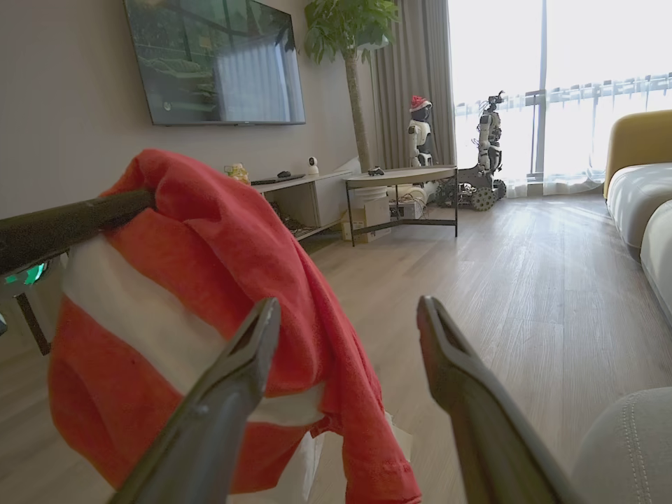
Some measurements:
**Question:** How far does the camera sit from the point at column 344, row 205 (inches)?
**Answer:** 99.5

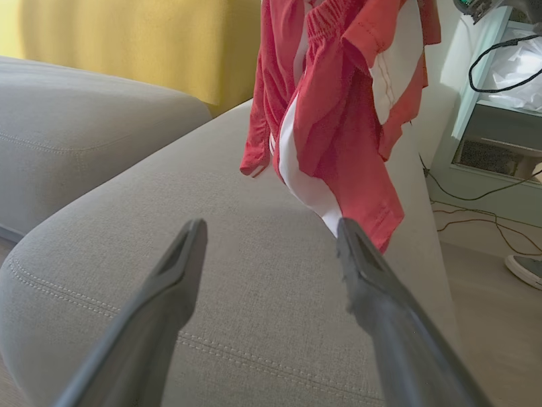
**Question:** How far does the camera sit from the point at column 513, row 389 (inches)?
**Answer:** 26.1

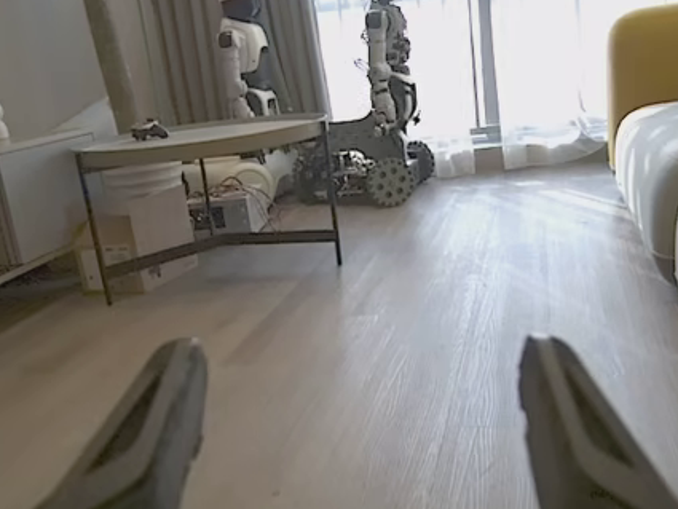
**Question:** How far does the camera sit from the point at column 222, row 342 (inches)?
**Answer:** 75.2

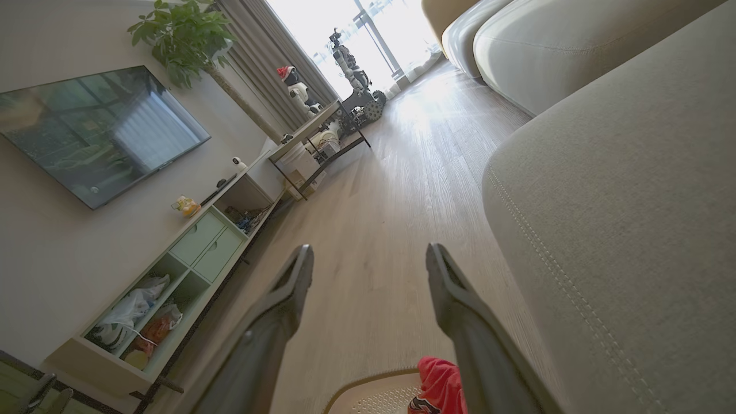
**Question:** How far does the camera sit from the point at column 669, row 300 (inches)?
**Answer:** 6.5

